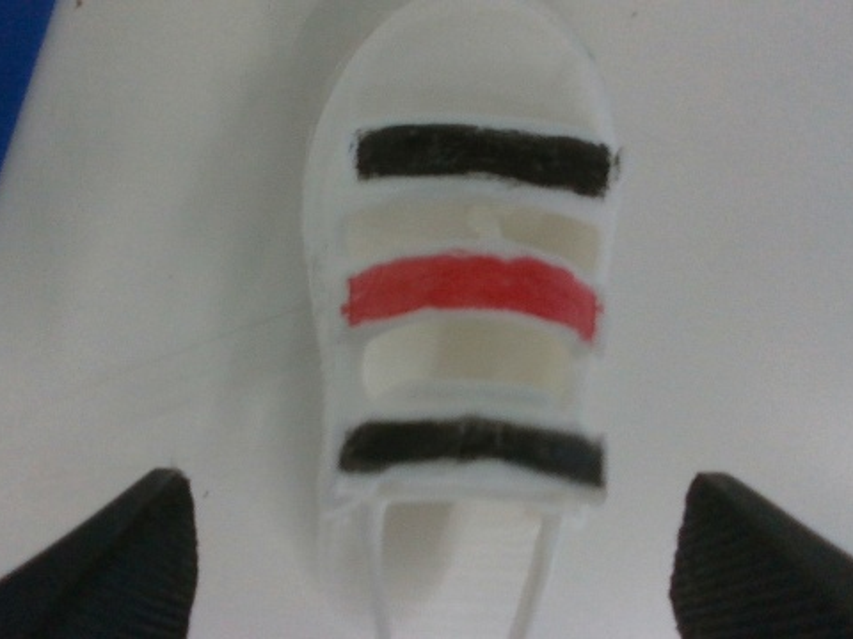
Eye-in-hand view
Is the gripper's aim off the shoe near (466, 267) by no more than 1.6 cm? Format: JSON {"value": false}
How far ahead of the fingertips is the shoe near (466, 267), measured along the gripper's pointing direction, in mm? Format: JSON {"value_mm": 18}
